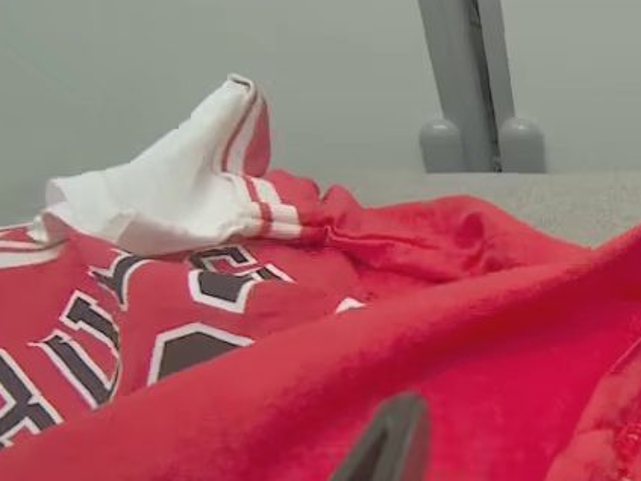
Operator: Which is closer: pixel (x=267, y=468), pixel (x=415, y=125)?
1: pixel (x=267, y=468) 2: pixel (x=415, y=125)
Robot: 1
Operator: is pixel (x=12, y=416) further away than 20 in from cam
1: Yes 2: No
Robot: 2
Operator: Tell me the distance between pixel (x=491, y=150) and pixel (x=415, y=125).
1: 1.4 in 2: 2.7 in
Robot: 2
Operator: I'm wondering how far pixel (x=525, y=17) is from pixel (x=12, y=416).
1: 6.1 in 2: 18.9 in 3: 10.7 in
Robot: 2
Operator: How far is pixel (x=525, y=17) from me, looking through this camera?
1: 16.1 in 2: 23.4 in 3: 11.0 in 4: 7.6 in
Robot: 2
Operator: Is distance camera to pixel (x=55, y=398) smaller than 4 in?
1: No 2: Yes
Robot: 1
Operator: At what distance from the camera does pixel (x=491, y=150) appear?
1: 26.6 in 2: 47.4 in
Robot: 1
